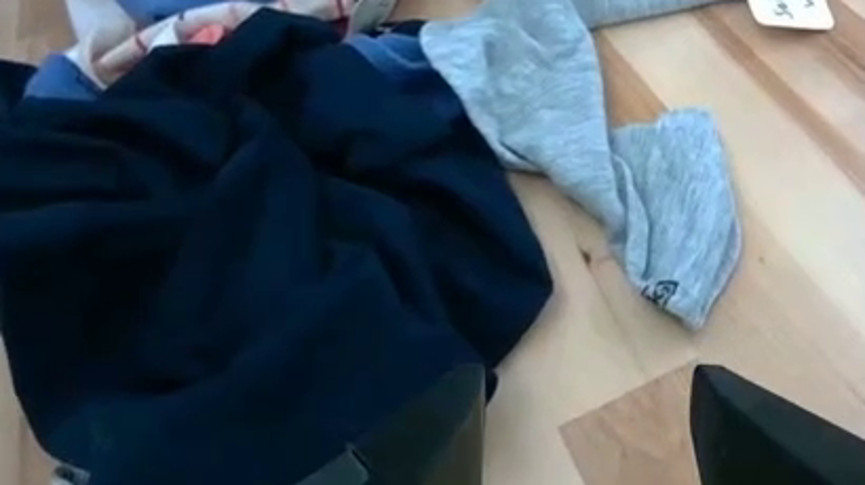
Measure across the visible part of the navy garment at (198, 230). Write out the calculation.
Real size ≈ 13.7 cm
Edges: (7, 343), (418, 102)
Size in pixels = √((418 − 7)² + (343 − 102)²) = 476 px
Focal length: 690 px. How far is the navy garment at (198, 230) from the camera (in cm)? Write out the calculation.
Distance from the camera = focal length × real size / size in pixels = 690 × 13.7 / 476 = 19.9 cm
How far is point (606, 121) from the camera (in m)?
0.260
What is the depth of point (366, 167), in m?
0.216
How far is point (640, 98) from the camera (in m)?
0.263
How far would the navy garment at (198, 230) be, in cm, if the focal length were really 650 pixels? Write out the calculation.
Distance from the camera = focal length × real size / size in pixels = 650 × 13.7 / 476 = 18.7 cm
